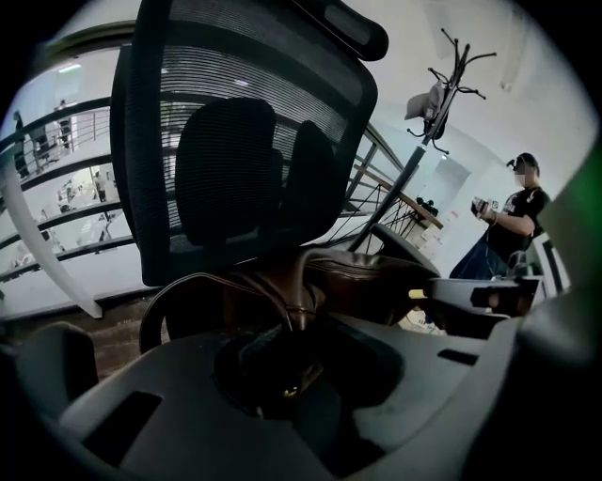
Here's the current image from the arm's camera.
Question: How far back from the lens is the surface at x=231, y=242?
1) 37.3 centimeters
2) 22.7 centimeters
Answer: 2

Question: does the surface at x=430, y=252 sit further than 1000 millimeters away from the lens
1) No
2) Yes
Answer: 2

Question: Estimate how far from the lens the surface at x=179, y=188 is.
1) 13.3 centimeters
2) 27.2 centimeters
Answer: 1

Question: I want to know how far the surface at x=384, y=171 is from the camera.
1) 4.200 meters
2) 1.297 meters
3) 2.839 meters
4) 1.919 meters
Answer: 2

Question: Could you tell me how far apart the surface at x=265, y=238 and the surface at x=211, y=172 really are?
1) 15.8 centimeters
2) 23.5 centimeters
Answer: 1

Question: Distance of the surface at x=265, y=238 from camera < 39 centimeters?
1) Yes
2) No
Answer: 1

